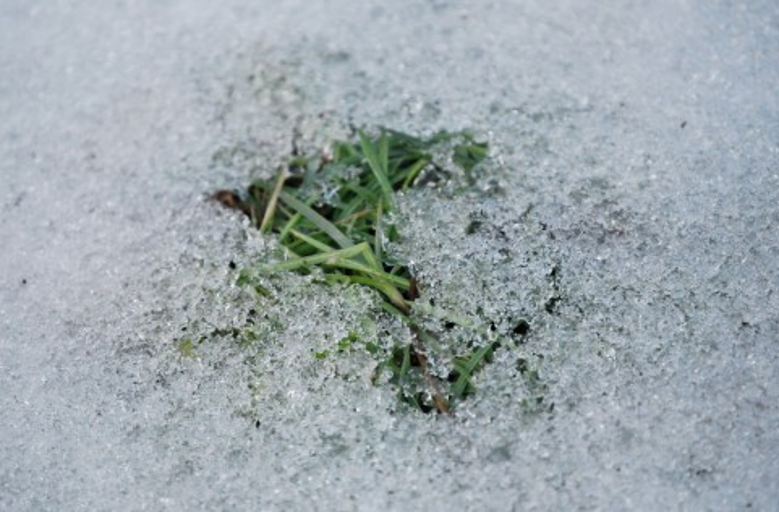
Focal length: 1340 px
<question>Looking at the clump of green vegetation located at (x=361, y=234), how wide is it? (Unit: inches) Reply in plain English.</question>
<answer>The true width of the clump of green vegetation located at (x=361, y=234) is 5.1in.</answer>
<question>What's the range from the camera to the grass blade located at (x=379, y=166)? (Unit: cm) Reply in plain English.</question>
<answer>The grass blade located at (x=379, y=166) sits 62.1cm from the camera.</answer>
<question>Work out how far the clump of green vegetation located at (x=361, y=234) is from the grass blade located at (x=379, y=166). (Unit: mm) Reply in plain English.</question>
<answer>The distance separating the clump of green vegetation located at (x=361, y=234) and the grass blade located at (x=379, y=166) is roughly 36mm.</answer>
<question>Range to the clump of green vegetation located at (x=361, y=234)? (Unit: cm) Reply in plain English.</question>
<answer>The estimated depth of the clump of green vegetation located at (x=361, y=234) from the camera is 60.5cm.</answer>
